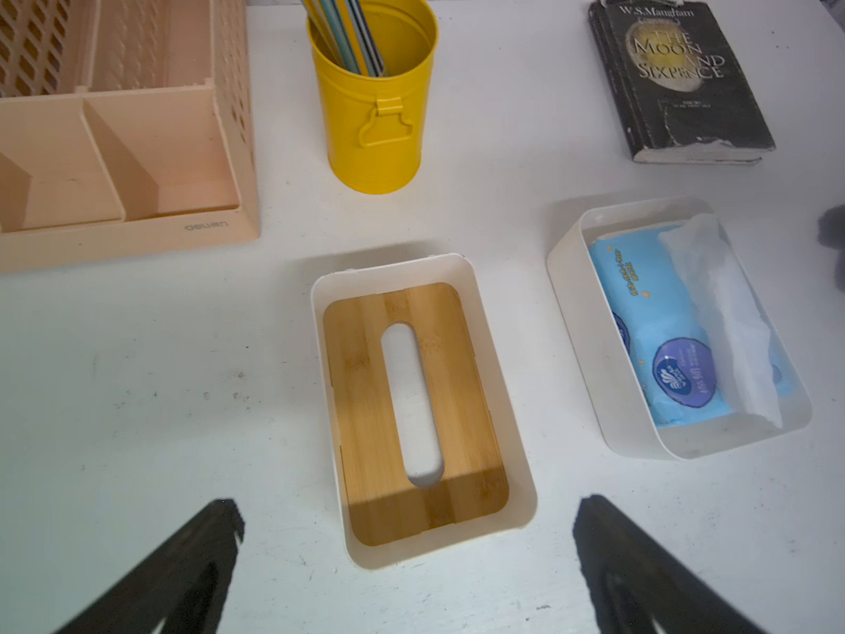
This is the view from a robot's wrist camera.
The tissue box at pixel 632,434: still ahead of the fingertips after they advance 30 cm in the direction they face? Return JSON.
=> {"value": false}
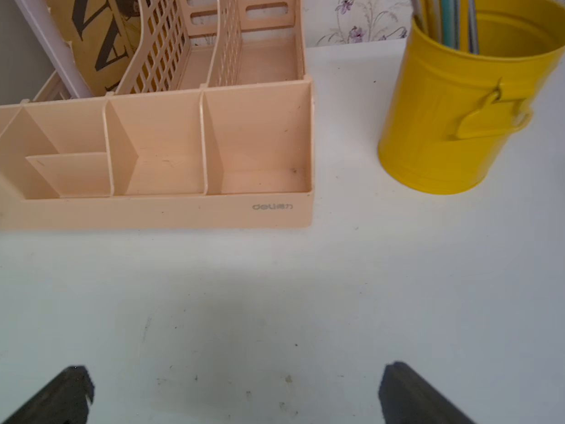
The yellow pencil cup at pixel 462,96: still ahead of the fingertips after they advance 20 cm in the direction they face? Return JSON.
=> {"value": false}
